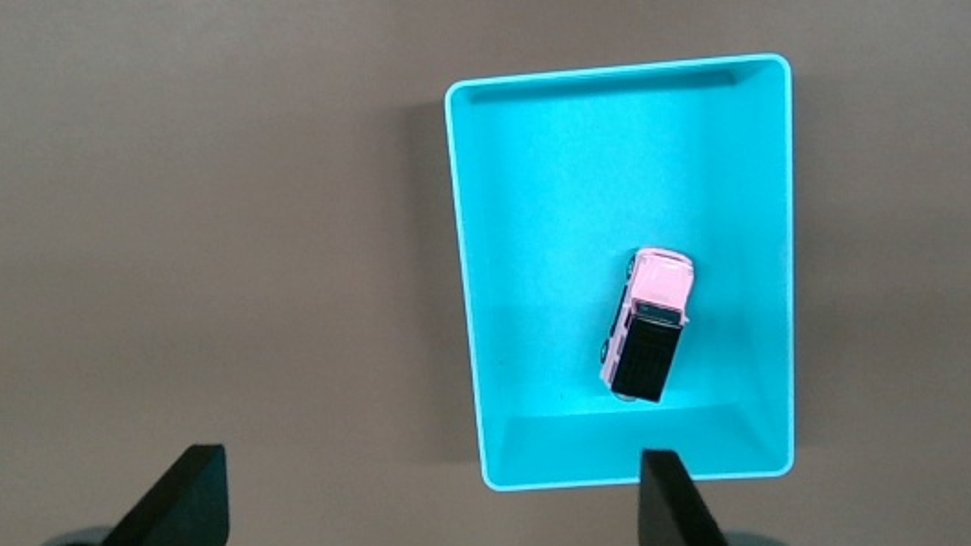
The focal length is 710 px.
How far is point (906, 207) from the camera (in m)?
0.59
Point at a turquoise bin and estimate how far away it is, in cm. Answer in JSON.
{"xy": [581, 168], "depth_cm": 59.9}
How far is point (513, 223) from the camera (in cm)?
61.0
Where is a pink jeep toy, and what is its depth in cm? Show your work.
Pixel: (637, 353)
Opposite edges: (624, 399), (671, 253)
Size in pixels = sqrt((671 - 624)^2 + (399 - 253)^2) = 153 px
Actual size ≈ 12.6 cm
Depth = focal length * actual size / size in pixels = 710 * 12.6 / 153 = 58.5 cm
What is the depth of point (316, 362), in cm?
64.3
